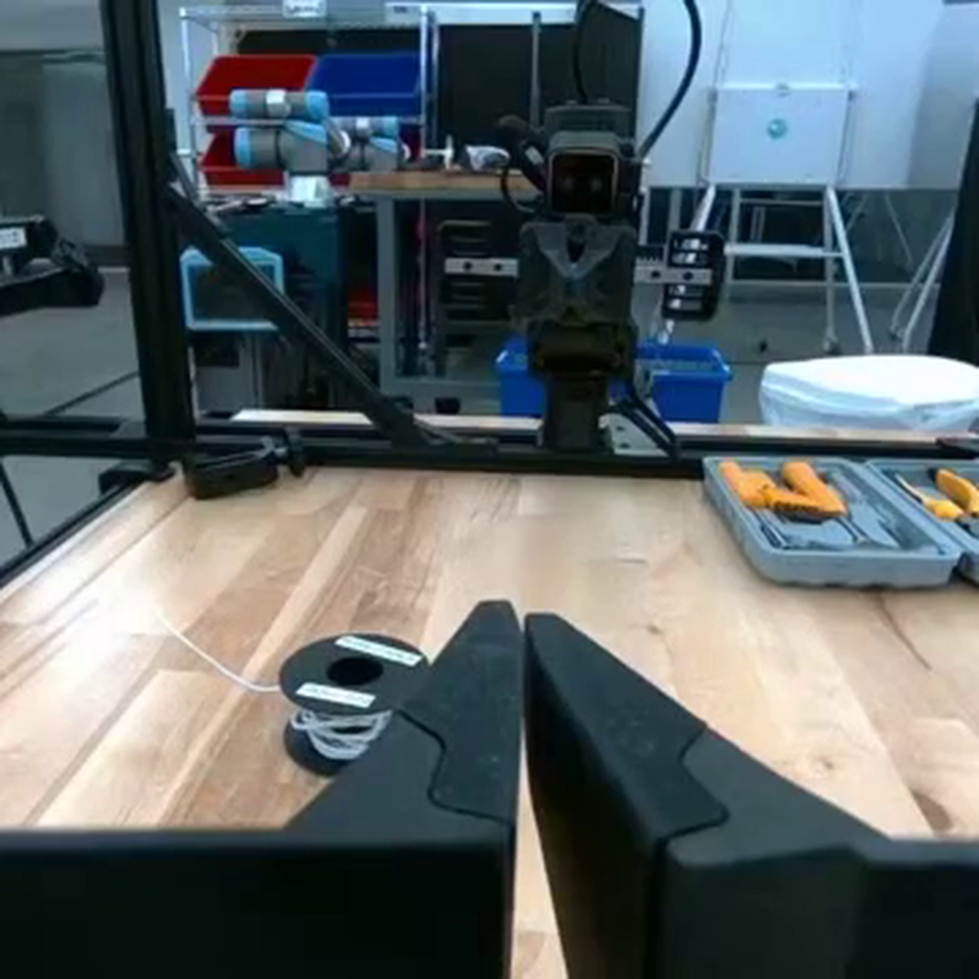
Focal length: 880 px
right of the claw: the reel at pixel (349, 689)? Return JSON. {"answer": false}
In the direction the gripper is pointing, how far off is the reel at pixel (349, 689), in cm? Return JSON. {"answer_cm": 23}
